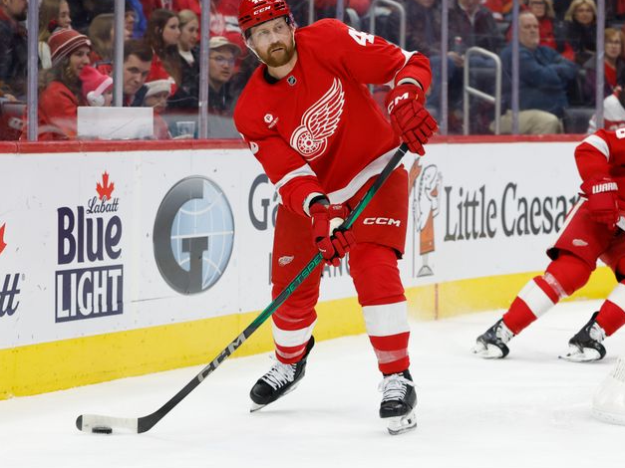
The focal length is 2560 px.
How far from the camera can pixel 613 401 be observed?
23.1 feet

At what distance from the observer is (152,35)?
9163 mm

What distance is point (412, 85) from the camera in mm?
6638

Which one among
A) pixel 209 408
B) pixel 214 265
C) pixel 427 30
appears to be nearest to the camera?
pixel 209 408

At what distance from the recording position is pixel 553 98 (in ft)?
42.5

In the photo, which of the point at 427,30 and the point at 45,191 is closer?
the point at 45,191

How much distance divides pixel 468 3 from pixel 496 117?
1.99ft

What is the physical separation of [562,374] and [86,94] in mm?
1879

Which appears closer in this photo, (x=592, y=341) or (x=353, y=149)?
(x=353, y=149)

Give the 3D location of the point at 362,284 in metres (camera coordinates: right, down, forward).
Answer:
(0.13, 0.13, 6.78)

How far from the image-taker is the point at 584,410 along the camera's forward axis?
291 inches

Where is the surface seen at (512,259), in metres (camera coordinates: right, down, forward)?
(0.96, 0.12, 12.25)

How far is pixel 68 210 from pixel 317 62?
146 centimetres

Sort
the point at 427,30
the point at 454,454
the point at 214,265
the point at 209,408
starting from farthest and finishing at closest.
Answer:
the point at 427,30
the point at 214,265
the point at 209,408
the point at 454,454

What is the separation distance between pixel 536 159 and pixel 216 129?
3158 mm

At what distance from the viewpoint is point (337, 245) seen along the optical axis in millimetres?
6509

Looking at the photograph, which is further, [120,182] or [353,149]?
[120,182]

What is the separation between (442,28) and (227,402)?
4521mm

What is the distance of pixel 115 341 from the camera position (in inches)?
330

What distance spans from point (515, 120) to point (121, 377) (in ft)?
14.7

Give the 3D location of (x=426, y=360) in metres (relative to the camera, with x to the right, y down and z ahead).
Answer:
(0.41, 0.46, 9.24)

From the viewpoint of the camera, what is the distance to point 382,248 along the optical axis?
6.83 m

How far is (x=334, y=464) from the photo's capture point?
238 inches
